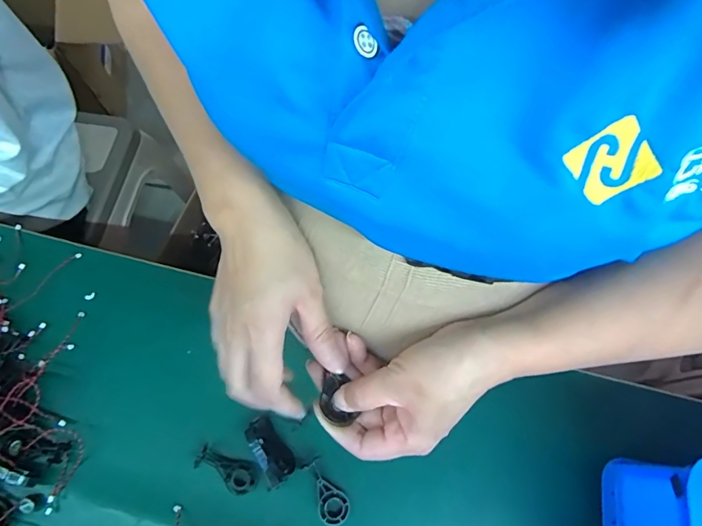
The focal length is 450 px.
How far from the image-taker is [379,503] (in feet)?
1.443

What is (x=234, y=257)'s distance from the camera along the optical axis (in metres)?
0.286

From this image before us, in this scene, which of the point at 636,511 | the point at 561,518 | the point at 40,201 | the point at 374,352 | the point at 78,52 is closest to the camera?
the point at 374,352

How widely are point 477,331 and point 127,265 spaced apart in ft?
1.447

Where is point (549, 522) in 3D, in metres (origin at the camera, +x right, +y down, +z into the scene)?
(0.192, 0.250, 0.438)

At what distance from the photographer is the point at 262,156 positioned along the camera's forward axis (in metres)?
0.201

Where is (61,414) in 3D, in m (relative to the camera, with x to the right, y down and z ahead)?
(-0.296, 0.155, 0.464)

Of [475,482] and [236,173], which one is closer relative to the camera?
[236,173]

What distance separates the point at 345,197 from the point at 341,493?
1.156 ft

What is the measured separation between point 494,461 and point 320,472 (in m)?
0.181

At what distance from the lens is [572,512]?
43.9 cm

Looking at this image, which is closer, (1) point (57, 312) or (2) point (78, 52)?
(1) point (57, 312)

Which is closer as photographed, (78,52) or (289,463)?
(289,463)

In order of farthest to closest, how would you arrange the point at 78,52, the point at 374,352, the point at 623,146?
the point at 78,52
the point at 374,352
the point at 623,146

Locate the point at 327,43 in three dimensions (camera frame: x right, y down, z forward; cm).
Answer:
(-0.8, -7.4, 15.4)

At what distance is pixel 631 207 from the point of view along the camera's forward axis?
0.154 m

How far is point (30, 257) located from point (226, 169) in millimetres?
396

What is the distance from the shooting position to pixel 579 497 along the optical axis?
44.5 cm

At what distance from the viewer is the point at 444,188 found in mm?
171

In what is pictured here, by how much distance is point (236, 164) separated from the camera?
27.6 cm

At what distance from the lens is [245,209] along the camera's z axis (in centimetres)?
27.8

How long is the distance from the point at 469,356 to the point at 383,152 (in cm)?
14.8

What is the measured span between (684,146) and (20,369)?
1.919ft
